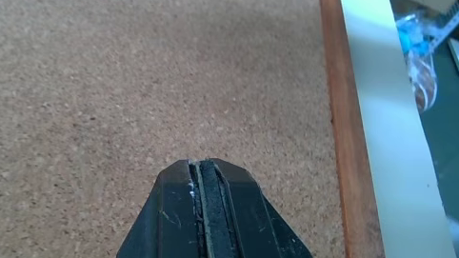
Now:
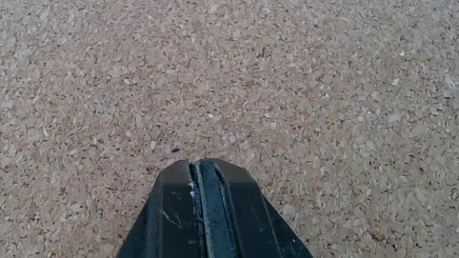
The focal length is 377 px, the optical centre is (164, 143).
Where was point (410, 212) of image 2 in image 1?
hidden
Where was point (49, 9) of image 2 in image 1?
[30, 26]
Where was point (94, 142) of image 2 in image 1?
[44, 105]
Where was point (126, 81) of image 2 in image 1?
[71, 77]
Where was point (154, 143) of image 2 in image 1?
[82, 113]
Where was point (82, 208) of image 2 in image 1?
[29, 137]
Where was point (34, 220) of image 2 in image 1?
out of view
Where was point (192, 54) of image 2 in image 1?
[116, 72]
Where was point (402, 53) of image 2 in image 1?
[235, 99]
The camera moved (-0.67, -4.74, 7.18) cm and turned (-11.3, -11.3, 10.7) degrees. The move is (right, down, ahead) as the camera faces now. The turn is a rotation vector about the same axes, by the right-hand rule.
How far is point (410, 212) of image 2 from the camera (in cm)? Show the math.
In image 1: hidden, so can't triangulate
Estimated depth ≈ 10.1 cm
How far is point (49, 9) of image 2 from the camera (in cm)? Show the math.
In image 1: (30, 26)
Lens distortion: small
Corrected for the turn = (30, 26) rotated by (11.3, 11.3, -10.7) degrees = (76, -31)
Parallax in y = -31 - 9 = -40 px
Pixels from centre = -31 - 143 = -174 px
Depth = (focal length · move down - pixels from centre · move ahead) / parallax = (377 · (-4.74) - (-174) · 7.18) / (-40) = (-1786.98 - (-1249.32)) / (-40) = -537.66 / (-40) = 13.4 cm
